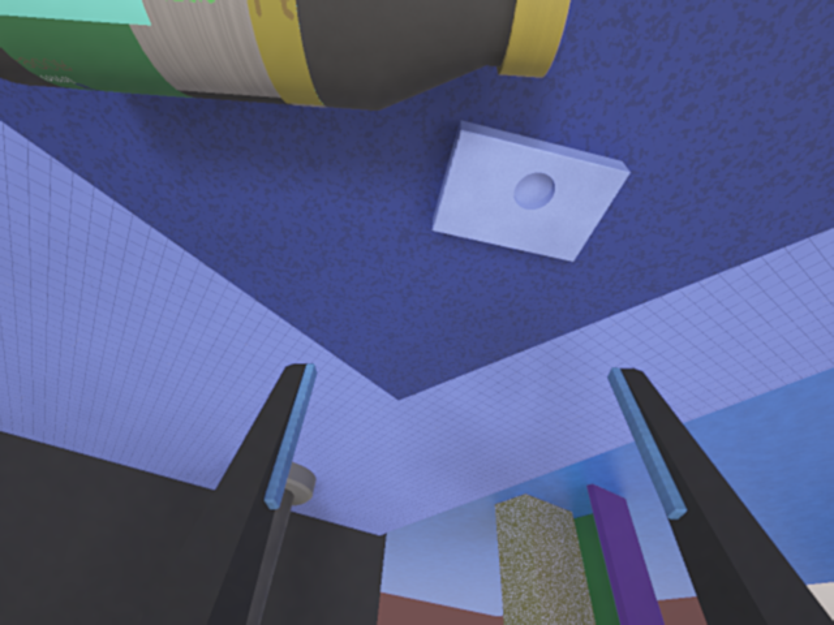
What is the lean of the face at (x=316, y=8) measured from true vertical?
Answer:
About 86 deg
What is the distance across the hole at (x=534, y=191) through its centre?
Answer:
About 0.7 in
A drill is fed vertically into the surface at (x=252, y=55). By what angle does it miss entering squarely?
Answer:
About 20 deg
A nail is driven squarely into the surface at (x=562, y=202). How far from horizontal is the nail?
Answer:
About 90 deg
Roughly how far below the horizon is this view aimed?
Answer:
About 45 deg
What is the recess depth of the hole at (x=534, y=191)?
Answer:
About 0.2 in
